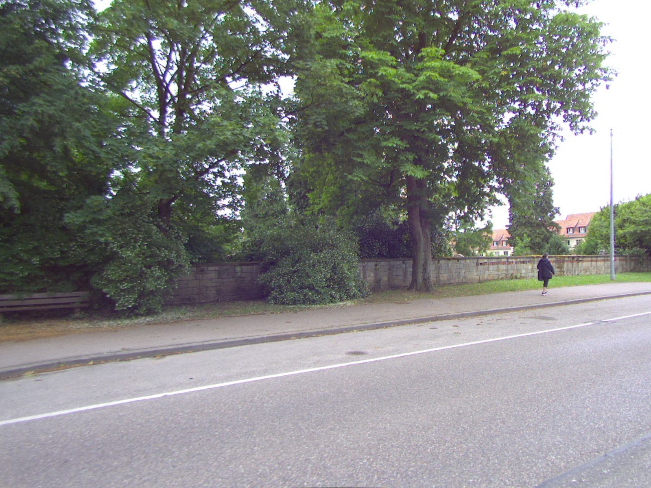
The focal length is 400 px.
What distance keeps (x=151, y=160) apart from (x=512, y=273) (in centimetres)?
2000

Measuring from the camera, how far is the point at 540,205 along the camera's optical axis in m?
60.4

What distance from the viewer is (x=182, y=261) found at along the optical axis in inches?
429

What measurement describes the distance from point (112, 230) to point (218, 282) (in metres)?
4.24

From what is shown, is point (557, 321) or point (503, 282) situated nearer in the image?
point (557, 321)

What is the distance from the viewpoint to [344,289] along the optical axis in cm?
1384

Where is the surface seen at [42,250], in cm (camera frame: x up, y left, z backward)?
(-16, 701, -1022)

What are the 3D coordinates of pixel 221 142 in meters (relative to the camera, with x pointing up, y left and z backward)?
(1.98, 2.11, -8.26)

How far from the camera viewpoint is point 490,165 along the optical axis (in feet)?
62.7

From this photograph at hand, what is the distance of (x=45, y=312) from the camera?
10.3 meters

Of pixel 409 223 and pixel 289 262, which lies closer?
pixel 289 262

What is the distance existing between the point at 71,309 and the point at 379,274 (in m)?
11.3

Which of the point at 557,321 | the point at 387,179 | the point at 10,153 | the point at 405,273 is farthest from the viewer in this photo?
the point at 387,179

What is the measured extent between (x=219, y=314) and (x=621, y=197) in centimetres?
3949

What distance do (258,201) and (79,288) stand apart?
1815 inches

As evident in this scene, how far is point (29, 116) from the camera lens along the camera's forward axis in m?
8.06

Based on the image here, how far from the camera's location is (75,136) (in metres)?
8.62

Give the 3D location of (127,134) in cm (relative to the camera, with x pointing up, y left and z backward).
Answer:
(264, 498, -1029)

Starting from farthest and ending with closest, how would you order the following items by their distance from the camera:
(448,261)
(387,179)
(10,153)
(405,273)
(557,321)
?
(387,179) > (448,261) > (405,273) > (10,153) > (557,321)

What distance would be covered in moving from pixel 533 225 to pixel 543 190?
16.5 ft

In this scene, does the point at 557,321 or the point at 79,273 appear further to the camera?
the point at 79,273

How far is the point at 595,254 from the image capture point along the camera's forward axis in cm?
2781

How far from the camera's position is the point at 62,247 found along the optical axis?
10618mm
